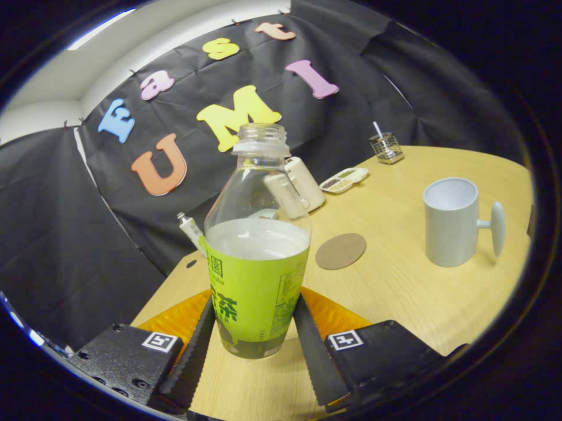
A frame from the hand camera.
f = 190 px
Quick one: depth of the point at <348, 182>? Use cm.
I'd estimate 59.6 cm.
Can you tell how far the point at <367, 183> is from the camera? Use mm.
That's 580 mm.
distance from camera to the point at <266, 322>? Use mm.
I'd say 99 mm.
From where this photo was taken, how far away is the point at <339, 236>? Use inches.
It's about 14.9 in away.
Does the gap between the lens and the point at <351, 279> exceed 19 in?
no
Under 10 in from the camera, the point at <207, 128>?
no
